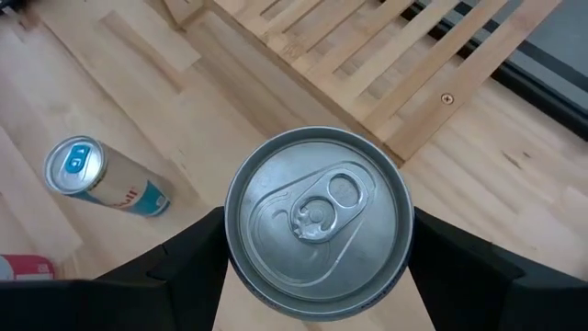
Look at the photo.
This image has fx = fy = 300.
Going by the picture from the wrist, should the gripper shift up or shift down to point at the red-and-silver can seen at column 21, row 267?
down
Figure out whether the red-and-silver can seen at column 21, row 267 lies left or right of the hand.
left
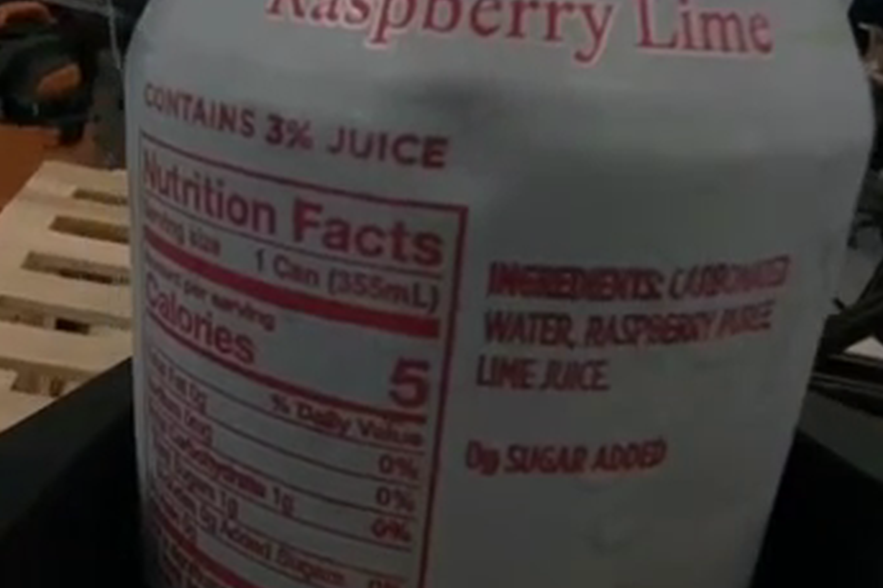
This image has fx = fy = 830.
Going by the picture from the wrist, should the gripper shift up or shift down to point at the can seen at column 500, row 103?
up
